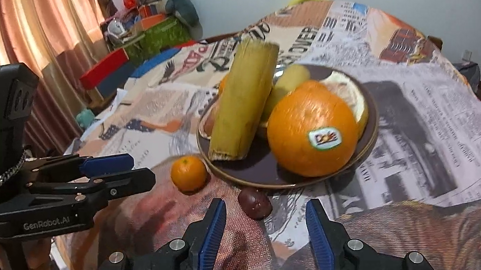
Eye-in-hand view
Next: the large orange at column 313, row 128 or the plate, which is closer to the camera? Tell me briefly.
Closer: the large orange
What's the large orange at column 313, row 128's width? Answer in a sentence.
It's about 64 mm across.
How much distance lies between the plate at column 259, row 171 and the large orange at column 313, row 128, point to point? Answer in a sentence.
It comes to 71 mm.
